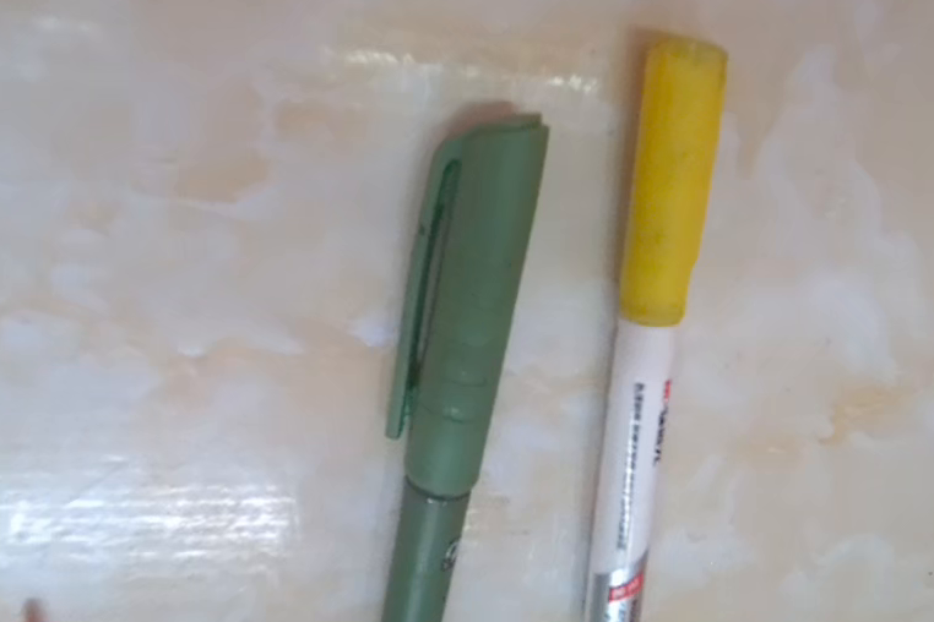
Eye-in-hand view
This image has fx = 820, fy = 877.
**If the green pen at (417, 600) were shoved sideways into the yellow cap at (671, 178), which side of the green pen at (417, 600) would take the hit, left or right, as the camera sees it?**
right

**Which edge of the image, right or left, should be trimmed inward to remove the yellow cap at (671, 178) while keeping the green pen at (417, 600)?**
right

